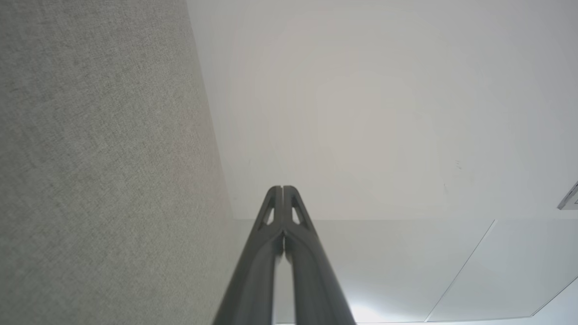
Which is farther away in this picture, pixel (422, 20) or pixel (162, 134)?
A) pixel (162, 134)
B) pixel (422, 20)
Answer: B
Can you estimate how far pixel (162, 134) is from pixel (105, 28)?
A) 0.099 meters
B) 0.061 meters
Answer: A
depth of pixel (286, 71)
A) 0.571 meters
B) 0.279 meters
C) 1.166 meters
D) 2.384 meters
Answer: A
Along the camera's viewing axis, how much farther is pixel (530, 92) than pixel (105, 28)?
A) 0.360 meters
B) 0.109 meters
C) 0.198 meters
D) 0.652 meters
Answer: A
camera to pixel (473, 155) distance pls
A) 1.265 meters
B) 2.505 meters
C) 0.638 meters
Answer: C
